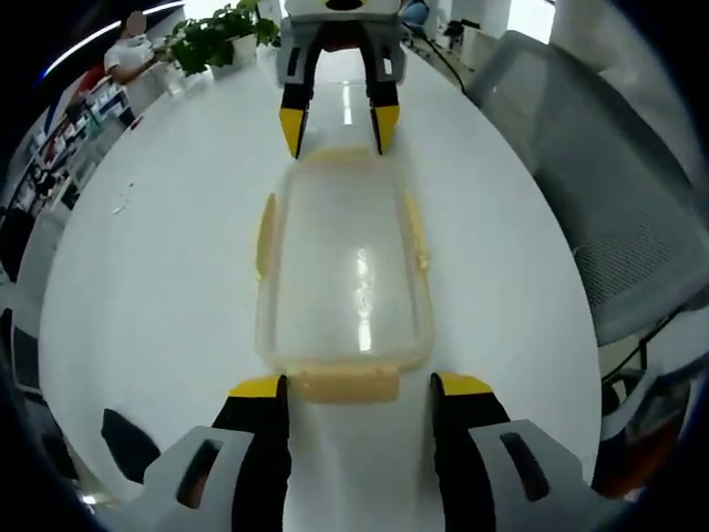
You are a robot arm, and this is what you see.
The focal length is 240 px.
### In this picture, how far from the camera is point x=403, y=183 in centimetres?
About 19.4 cm.

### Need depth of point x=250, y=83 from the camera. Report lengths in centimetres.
Its depth is about 36.2 cm.

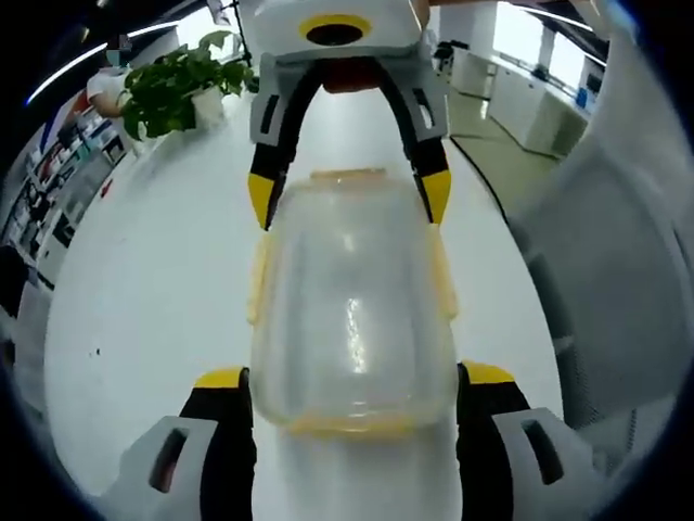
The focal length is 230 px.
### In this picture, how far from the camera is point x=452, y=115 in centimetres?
About 208.3 cm.

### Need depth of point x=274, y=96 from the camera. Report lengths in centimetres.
Its depth is about 11.3 cm.

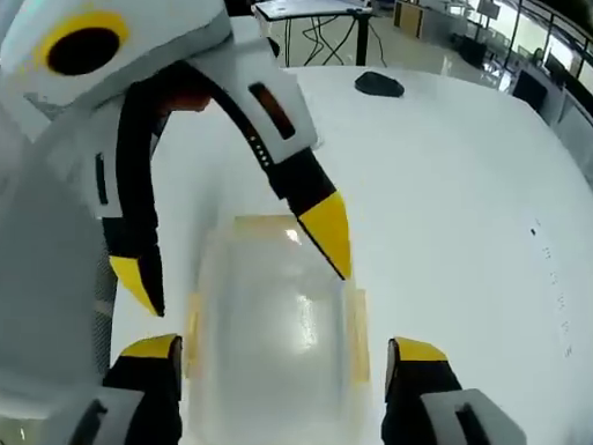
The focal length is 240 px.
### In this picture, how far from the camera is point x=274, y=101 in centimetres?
About 8.7 cm.

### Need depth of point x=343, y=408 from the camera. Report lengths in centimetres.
Its depth is about 16.5 cm.

